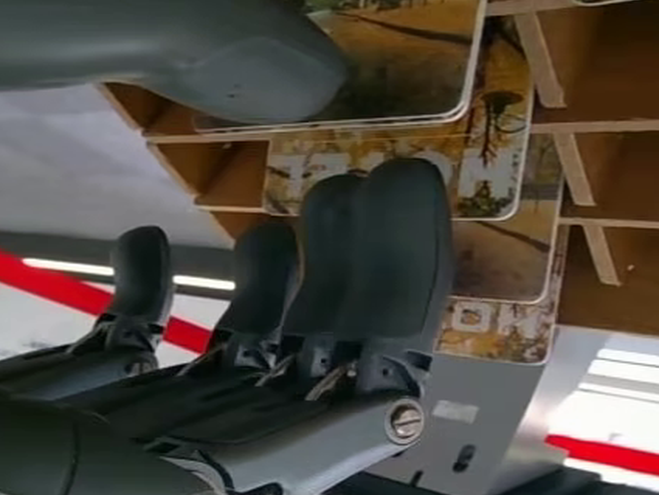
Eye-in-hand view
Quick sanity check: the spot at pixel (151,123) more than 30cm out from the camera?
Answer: No
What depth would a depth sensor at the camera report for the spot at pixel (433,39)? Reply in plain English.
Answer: The spot at pixel (433,39) sits about 13.6cm away.
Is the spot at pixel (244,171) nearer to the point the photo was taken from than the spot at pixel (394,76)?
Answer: No
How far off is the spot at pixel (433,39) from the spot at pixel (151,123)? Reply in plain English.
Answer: Best guess: 8.8cm.
